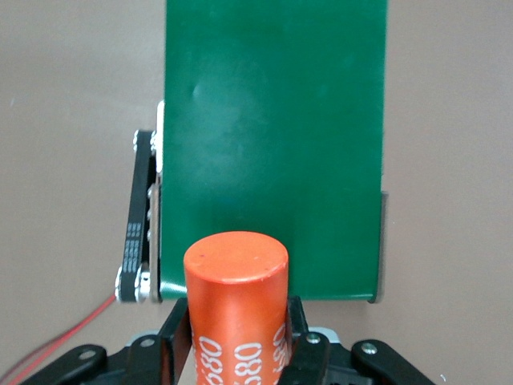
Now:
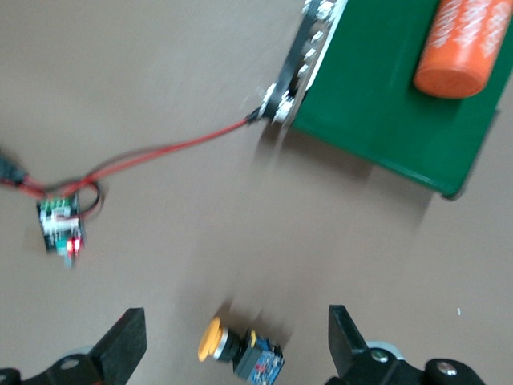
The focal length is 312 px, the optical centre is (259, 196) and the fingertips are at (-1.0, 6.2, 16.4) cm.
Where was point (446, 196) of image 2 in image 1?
[370, 301]
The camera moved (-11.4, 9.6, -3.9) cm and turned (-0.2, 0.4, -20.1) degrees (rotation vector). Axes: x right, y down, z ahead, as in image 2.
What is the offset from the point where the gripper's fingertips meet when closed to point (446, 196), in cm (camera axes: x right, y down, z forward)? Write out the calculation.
Match in image 1: (370, 301)
Lens distortion: small
Corrected for the turn = (370, 301) rotated by (0.2, -0.4, 20.1) degrees = (325, 331)
Shift in y = 331 − 196 = 135 px
Pixels from centre = 331 − 196 = 135 px
Depth = (focal length × move down − pixels from centre × move ahead) ÷ shift = (312 × 9.6 − 135 × (-3.9)) ÷ 135 = (2995.2 − (-526.5)) ÷ 135 = 3521.7 ÷ 135 = 26.1 cm
Right of the camera ≈ 15.9 cm
Down from the camera ≈ 0.0 cm
Offset = (right, down, depth) − fingertips = (15.9, 0.0, 26.1) − (-1.0, 6.2, 16.4) = (16.9, -6.2, 9.7) cm
If I closed now, would that point be between the fingertips? no
